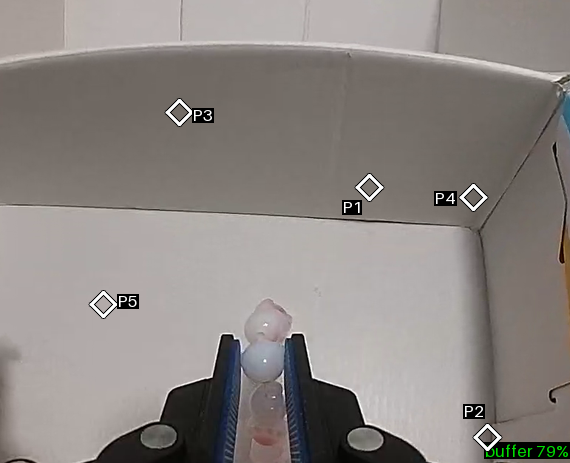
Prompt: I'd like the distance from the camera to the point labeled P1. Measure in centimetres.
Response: 23.1

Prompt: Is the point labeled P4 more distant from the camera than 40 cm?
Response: no

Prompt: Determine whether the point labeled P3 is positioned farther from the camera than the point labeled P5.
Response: no

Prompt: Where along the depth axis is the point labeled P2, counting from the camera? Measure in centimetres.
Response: 19.8

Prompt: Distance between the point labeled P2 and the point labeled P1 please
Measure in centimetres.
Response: 14.4

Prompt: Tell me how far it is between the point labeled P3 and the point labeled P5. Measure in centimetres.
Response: 11.7

